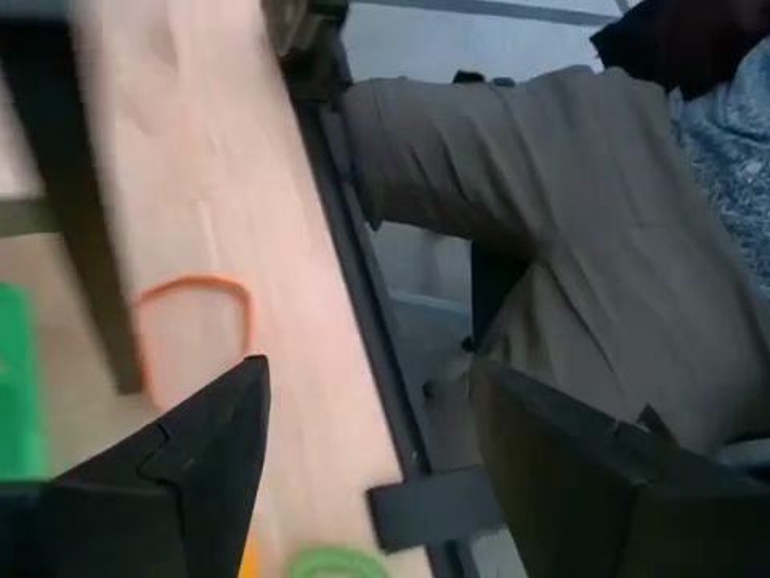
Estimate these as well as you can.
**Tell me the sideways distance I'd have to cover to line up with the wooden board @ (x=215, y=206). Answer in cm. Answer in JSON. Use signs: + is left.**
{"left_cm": 6.4}

